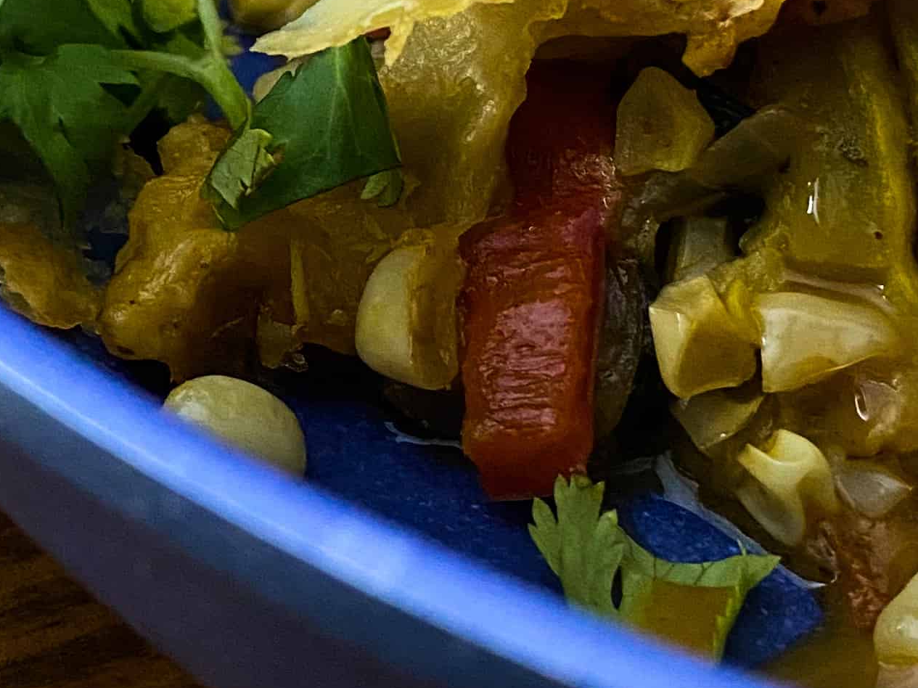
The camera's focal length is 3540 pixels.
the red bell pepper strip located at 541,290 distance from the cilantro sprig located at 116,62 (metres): 0.039
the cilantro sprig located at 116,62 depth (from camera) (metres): 0.276
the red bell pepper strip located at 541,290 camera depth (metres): 0.261
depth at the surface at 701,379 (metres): 0.260
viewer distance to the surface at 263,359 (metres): 0.267
